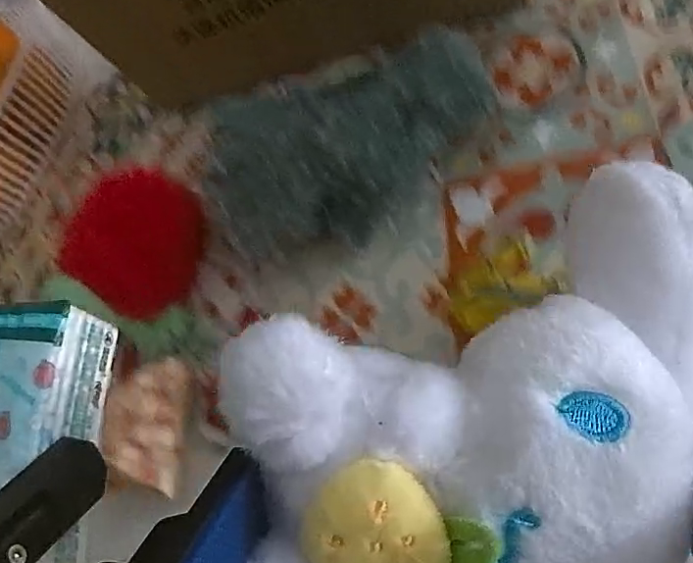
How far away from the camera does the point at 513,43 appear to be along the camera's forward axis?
224 mm

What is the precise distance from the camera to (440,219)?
21.1 cm

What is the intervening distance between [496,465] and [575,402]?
17 mm

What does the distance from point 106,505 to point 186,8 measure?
0.217 meters

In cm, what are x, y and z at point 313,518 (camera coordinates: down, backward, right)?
(4.1, -10.0, -0.7)

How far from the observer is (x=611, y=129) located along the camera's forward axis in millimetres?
189

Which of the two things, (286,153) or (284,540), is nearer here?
(284,540)

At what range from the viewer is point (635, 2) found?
0.203 m

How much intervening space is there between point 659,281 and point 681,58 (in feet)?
0.432

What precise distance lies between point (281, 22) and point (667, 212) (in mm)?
183

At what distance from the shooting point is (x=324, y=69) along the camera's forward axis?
260 mm

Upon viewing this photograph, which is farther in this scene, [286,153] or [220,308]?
[220,308]

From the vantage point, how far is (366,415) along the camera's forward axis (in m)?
0.106

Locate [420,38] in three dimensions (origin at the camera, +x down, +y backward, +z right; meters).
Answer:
(-0.099, -0.231, 0.027)

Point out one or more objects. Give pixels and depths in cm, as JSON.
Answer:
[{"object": "white plush toy", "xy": [562, 400], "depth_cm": 9.6}]

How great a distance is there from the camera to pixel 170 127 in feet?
1.064

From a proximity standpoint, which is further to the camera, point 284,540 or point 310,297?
point 310,297

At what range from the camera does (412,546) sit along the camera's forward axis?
0.303ft
